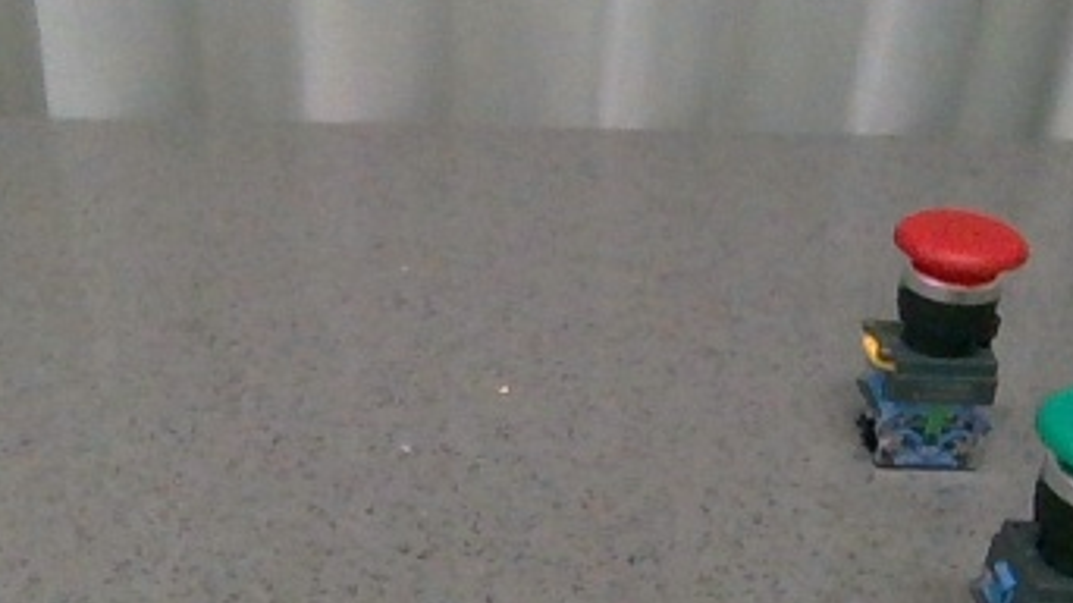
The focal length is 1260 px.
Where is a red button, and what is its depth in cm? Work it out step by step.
Pixel: (955, 246)
Edges: (894, 234), (1024, 260)
Apparent size = √((1024 − 894)² + (260 − 234)²) = 133 px
Real size ≈ 3.6 cm
Distance = focal length × real size / apparent size = 1260 × 3.6 / 133 = 34.1 cm
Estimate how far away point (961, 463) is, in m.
0.395
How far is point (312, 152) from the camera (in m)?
0.666
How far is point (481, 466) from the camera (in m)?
0.397
